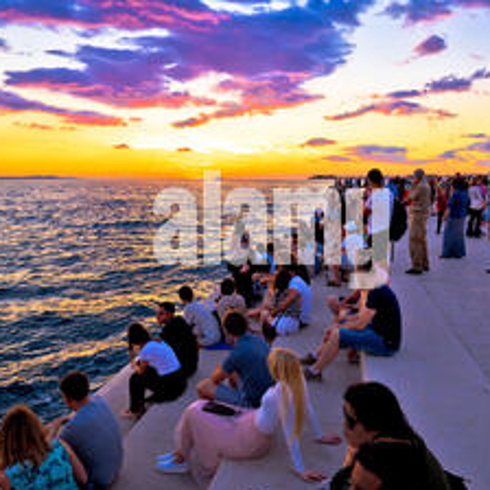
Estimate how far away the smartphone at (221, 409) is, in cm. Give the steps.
Opposite edges: (204, 405), (236, 413)
Physical span parallel to the image plane ≈ 32.8 cm
Apparent span = √((236 − 204)² + (413 − 405)²) = 33 px
Focal length ≈ 420 px
Distance = focal length × physical span ÷ apparent span = 420 × 32.8 ÷ 33 = 417.5 cm
